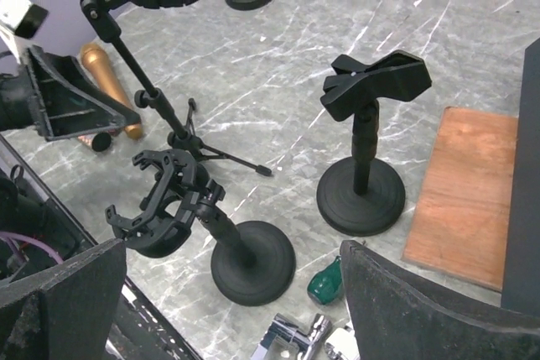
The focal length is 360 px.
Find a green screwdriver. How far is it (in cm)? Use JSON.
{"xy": [325, 283], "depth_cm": 41.3}
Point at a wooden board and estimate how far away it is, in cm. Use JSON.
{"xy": [456, 242], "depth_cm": 41.2}
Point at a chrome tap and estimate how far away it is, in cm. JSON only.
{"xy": [283, 331], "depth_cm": 40.9}
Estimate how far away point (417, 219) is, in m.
0.433
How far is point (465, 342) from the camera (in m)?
0.062
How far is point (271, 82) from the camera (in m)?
0.585
